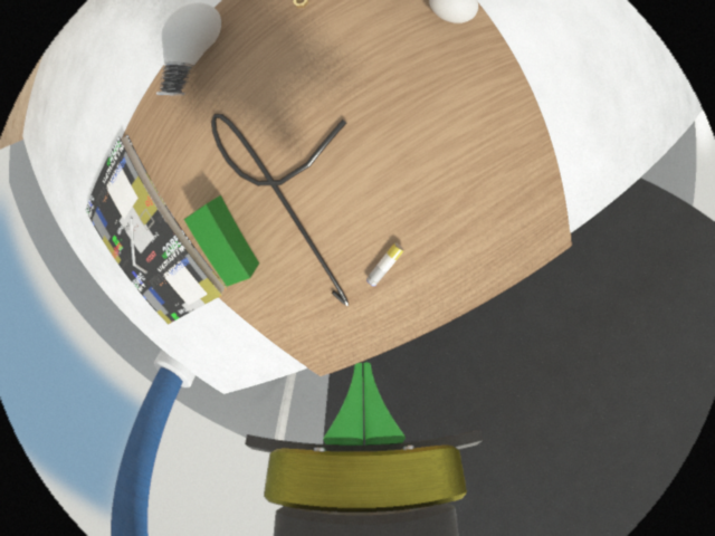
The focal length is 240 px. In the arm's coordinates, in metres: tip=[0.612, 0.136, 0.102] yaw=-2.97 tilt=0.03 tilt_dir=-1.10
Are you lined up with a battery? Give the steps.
Battery: pixel (384, 264)
Going straight down, the gripper lands at: (361, 261)
Error right in the image: about 0.020 m
Error up in the image: about 0.003 m
Image right, in the arm's axes = (cos(yaw), sin(yaw)) = (cos(-2.97), sin(-2.97)) = (-0.985, -0.171)
Image up, in the arm's axes = (-sin(yaw), cos(yaw)) = (0.171, -0.985)
Move = error right * image right + error up * image up = 0.020 * (-0.985, -0.171) + 0.003 * (0.171, -0.985) = (-0.019, -0.006) m
Target = tip + move = (0.612, 0.136) + (-0.019, -0.006) = (0.593, 0.130) m
Length of the move = sqrt((-0.019)^2 + (-0.006)^2) = 0.01992 m
Lined up (within 0.02 m)? 0.01992 < 0.02, so yes
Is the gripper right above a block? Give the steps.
Block: pixel (222, 241)
Going straight down, the gripper lands at: (361, 261)
Error right in the image: about -0.113 m
Error up in the image: about 0.039 m
Image right, in the arm's axes = (cos(yaw), sin(yaw)) = (cos(-2.97), sin(-2.97)) = (-0.985, -0.171)
Image up, in the arm's axes = (-sin(yaw), cos(yaw)) = (0.171, -0.985)
Move = error right * image right + error up * image up = -0.113 * (-0.985, -0.171) + 0.039 * (0.171, -0.985) = (0.118, -0.019) m
Target = tip + move = (0.612, 0.136) + (0.118, -0.019) = (0.730, 0.117) m
Length of the move = sqrt(0.118^2 + (-0.019)^2) = 0.120 m
Lined up (within 0.02 m)? 0.120 >= 0.02, so no
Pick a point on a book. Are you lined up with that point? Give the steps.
Book: pixel (153, 236)
Going straight down, the gripper lands at: (361, 261)
Error right in the image: about -0.215 m
Error up in the image: about 0.046 m
Image right, in the arm's axes = (cos(yaw), sin(yaw)) = (cos(-2.97), sin(-2.97)) = (-0.985, -0.171)
Image up, in the arm's axes = (-sin(yaw), cos(yaw)) = (0.171, -0.985)
Move = error right * image right + error up * image up = -0.215 * (-0.985, -0.171) + 0.046 * (0.171, -0.985) = (0.220, -0.009) m
Target = tip + move = (0.612, 0.136) + (0.220, -0.009) = (0.832, 0.127) m
Length of the move = sqrt(0.220^2 + (-0.009)^2) = 0.220 m
Lined up (within 0.02 m)? 0.220 >= 0.02, so no
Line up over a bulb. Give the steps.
Bulb: pixel (179, 74)
Going straight down, the gripper lands at: (361, 261)
Error right in the image: about -0.129 m
Error up in the image: about 0.182 m
Image right, in the arm's axes = (cos(yaw), sin(yaw)) = (cos(-2.97), sin(-2.97)) = (-0.985, -0.171)
Image up, in the arm's axes = (-sin(yaw), cos(yaw)) = (0.171, -0.985)
Move = error right * image right + error up * image up = -0.129 * (-0.985, -0.171) + 0.182 * (0.171, -0.985) = (0.158, -0.157) m
Target = tip + move = (0.612, 0.136) + (0.158, -0.157) = (0.770, -0.021) m
Length of the move = sqrt(0.158^2 + (-0.157)^2) = 0.223 m
Lined up before the move (within 0.02 m)? 0.223 >= 0.02, so no
